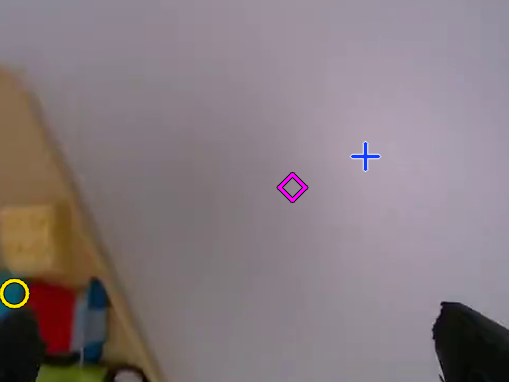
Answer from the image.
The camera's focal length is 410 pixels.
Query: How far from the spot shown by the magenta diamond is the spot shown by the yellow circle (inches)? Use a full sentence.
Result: The actual distance between the spot shown by the yellow circle and the spot shown by the magenta diamond is close to 7.1 in.
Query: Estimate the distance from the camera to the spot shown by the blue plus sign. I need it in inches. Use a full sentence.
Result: From the viewpoint of this photo, the spot shown by the blue plus sign is 9.7 in away.
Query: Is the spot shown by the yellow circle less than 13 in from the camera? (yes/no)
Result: yes
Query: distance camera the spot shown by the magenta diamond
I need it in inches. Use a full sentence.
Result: The depth of the spot shown by the magenta diamond is 9.9 in.
